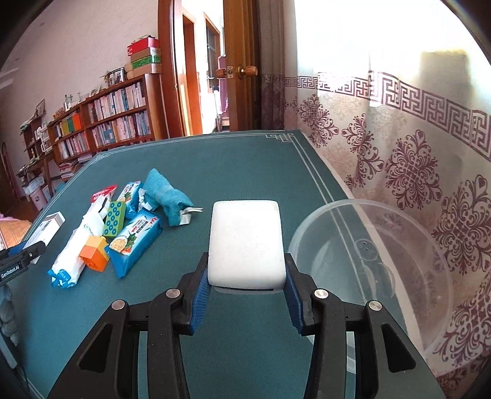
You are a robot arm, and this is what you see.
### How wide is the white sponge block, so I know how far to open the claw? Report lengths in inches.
1.7

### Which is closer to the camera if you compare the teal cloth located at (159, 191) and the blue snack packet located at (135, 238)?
blue snack packet

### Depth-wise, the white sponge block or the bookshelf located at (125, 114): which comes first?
white sponge block

